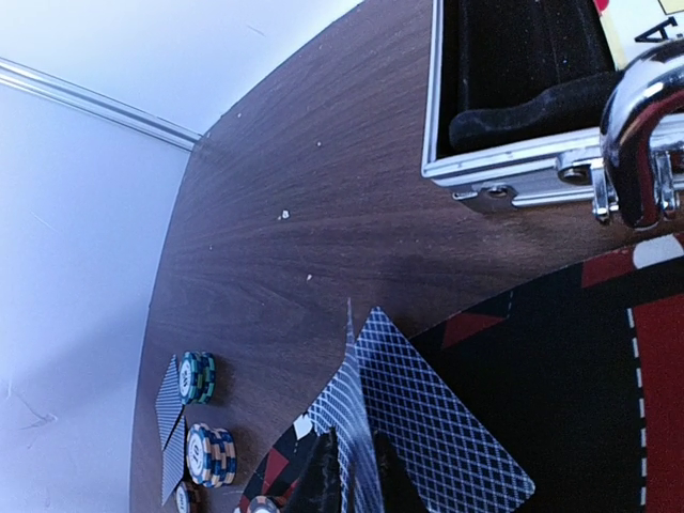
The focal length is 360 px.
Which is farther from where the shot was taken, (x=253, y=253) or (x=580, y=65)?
(x=253, y=253)

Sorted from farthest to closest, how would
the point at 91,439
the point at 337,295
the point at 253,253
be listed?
1. the point at 91,439
2. the point at 253,253
3. the point at 337,295

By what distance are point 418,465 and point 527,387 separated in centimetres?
4.2

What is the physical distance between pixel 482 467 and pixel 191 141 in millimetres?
623

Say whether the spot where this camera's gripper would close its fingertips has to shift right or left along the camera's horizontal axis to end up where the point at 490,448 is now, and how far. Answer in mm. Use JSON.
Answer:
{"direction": "right", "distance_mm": 38}

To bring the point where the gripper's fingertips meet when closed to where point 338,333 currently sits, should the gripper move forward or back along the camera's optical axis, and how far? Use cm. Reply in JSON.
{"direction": "forward", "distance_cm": 6.3}

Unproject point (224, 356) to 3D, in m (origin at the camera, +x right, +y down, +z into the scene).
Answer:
(-0.084, 0.071, 0.234)

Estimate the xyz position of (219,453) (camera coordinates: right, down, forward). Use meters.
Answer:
(-0.077, 0.121, 0.187)

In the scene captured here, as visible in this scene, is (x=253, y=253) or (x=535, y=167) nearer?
(x=535, y=167)

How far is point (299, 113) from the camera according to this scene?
0.817 ft

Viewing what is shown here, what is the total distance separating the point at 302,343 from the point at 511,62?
0.150 meters

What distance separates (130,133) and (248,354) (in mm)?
501

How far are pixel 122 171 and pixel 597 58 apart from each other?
2.016ft

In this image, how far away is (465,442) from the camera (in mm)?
92

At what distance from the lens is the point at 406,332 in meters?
0.127

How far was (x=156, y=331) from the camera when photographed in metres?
0.403

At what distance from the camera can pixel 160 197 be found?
542 mm

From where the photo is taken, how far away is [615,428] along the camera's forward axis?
65 millimetres

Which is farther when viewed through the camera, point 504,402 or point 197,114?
point 197,114

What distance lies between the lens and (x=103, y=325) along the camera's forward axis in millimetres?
458

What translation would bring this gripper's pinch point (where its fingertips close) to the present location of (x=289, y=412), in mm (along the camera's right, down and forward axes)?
(-30, 23, 73)

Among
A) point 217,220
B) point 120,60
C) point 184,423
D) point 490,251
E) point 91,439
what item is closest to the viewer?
point 490,251

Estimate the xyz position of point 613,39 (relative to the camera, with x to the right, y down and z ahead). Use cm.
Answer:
(7.0, -5.6, 6.5)

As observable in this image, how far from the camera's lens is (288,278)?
0.647 ft

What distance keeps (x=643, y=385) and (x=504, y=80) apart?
0.324ft

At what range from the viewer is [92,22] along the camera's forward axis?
293 millimetres

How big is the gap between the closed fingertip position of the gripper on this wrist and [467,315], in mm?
53
